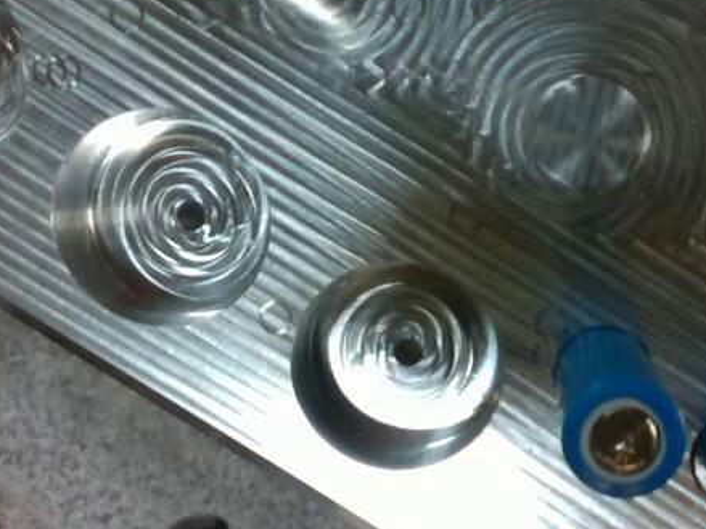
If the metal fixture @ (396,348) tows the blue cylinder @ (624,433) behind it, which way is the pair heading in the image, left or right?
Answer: Left
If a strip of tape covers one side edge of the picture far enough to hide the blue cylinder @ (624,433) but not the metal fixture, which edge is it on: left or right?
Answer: Right
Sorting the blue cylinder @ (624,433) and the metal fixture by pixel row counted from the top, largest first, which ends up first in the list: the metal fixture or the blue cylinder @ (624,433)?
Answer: The blue cylinder
